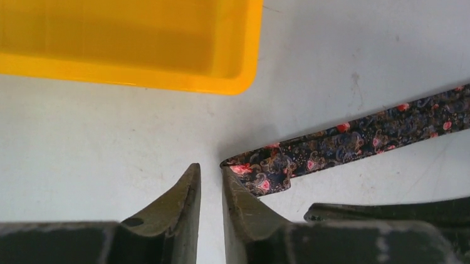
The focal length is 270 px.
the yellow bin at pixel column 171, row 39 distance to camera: 0.230 m.
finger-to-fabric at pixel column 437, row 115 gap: 0.330 m.
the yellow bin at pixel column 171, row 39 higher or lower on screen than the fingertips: Higher.
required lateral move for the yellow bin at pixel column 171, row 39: Left.
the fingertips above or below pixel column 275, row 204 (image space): Above.
